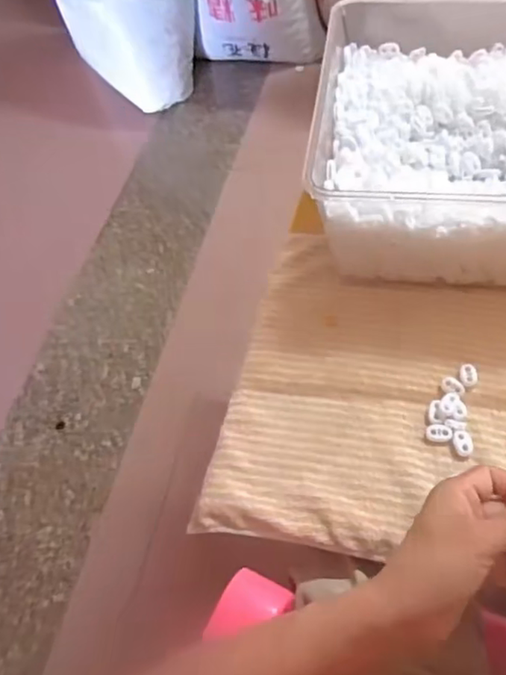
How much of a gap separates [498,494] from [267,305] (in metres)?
0.285

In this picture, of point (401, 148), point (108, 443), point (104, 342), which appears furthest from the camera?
point (104, 342)

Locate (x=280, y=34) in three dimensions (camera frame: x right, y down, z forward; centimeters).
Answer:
(8.1, -82.0, 160.8)

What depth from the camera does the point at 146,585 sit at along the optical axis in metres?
0.899

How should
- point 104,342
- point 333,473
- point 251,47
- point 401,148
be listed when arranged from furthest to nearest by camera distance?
point 251,47 > point 104,342 > point 401,148 > point 333,473

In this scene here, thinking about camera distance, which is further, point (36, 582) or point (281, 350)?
point (36, 582)

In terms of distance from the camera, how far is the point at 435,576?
35.5 centimetres

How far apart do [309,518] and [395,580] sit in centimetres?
12.0

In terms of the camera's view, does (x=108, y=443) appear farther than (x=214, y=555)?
Yes

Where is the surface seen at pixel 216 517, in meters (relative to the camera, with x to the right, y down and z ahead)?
(-0.028, 0.149, 0.486)

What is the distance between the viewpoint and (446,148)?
0.563 m

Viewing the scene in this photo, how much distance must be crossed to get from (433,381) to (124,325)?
2.767ft

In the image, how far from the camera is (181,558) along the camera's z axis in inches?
35.77

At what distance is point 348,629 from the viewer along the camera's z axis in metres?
0.353

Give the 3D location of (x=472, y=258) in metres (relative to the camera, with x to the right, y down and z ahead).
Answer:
(0.203, -0.071, 0.519)

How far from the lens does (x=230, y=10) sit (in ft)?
5.065

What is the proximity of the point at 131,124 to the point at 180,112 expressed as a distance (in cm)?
14.6

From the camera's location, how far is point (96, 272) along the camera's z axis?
133.9 cm

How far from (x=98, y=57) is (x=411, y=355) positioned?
1438 mm

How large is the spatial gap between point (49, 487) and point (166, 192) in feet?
2.413

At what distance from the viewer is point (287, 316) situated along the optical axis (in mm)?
583

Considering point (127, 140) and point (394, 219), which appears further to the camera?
point (127, 140)

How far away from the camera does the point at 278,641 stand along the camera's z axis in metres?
0.356
